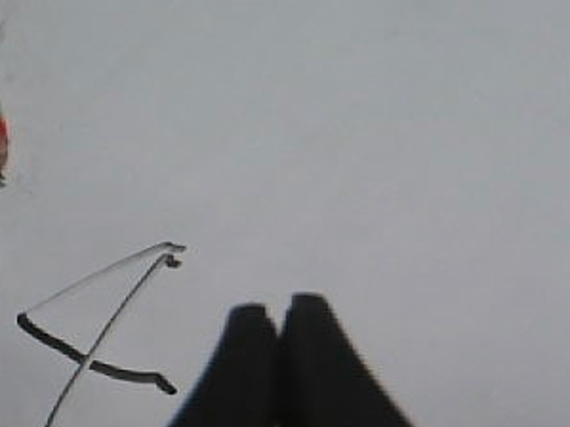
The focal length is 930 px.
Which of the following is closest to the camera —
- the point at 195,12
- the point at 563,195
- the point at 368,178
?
the point at 563,195

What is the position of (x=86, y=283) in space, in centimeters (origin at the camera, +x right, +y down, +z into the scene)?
(-7.5, 2.6, 36.0)

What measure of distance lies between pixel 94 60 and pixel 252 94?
0.285 ft

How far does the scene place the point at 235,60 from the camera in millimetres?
382

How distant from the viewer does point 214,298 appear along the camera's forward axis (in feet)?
1.104

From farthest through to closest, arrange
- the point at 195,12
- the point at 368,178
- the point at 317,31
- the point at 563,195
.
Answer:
the point at 195,12 > the point at 317,31 > the point at 368,178 > the point at 563,195

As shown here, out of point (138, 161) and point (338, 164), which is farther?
point (138, 161)

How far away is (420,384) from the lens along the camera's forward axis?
296mm

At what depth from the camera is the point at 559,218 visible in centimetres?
30.1

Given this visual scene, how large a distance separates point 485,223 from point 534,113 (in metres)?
0.044

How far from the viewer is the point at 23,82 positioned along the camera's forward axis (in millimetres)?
424

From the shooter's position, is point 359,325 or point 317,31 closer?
point 359,325

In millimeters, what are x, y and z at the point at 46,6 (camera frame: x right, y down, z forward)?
(-114, -99, 441)

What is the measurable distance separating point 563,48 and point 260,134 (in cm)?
11.6

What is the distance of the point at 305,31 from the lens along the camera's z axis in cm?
37.3

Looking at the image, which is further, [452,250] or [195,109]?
[195,109]

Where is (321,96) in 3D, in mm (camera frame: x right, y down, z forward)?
(14, -45, 357)

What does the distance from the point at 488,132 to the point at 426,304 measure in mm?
65

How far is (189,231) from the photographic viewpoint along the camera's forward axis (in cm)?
35.3

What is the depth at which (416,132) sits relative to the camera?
334mm

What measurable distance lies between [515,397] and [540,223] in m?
0.056

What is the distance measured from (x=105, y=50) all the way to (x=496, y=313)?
0.702 ft

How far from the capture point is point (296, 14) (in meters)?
0.379
